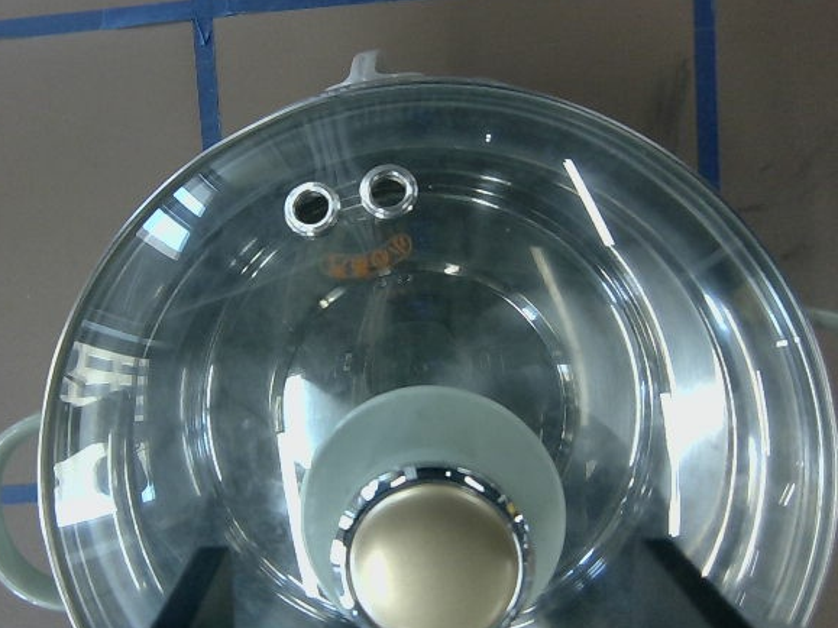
The lid @ (630, 342), relative to the gripper: left side or right side? Right
Tell me how much farther the gripper must advance to line up with the lid @ (630, 342). [m] 0.098 m
Looking at this wrist-camera photo, should the end effector go up or down to be pointed right at the lid @ (630, 342)? Up
